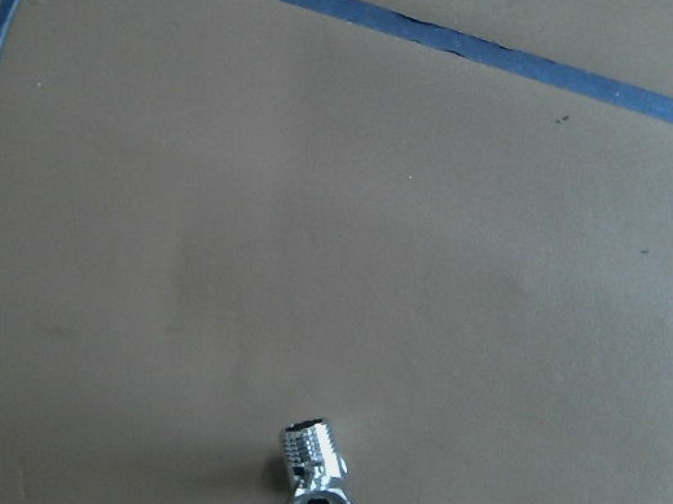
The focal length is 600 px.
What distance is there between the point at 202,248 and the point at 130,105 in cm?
7.0

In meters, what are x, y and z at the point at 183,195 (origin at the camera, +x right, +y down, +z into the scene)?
(-0.066, -0.024, 0.255)

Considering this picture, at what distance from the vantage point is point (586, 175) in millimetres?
258

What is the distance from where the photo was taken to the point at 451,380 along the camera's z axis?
0.253m

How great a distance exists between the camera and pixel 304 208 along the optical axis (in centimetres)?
25.5

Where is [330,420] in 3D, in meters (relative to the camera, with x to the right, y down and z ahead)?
(-0.002, 0.071, 0.251)

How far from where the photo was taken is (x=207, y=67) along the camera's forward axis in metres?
0.258

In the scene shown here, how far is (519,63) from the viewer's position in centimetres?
26.0

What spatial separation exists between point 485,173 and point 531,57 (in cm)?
5.3

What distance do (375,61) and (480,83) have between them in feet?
0.149

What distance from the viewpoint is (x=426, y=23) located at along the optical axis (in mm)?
260

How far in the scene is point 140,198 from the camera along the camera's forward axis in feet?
0.836

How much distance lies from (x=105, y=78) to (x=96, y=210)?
57 millimetres

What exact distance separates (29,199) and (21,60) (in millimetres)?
62

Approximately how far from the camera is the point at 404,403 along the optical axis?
25.2 centimetres

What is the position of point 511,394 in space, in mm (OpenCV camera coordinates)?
(73, 60, 253)

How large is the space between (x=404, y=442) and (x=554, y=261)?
0.324 ft

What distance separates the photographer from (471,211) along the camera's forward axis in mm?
256
